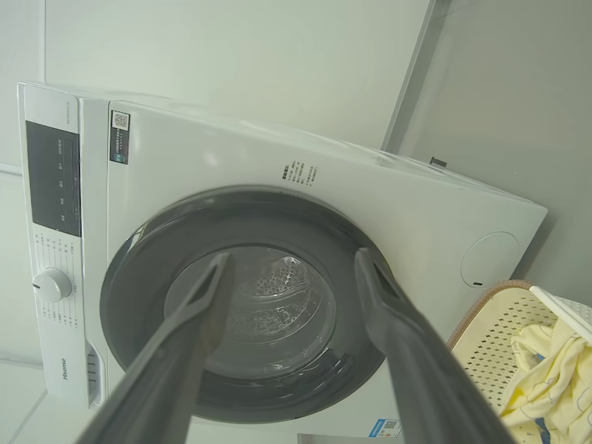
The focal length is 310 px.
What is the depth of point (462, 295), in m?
0.546
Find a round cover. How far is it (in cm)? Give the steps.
Position in the image: (489, 259)
Edge pixels: (461, 274), (519, 245)
Size in pixels = √((519 - 461)² + (274 - 245)²) = 65 px
Actual size ≈ 11.0 cm
Distance from the camera = focal length · actual size / size in pixels = 310 · 11.0 / 65 = 52.5 cm
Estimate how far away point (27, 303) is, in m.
1.219
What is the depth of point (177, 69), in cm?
94.7
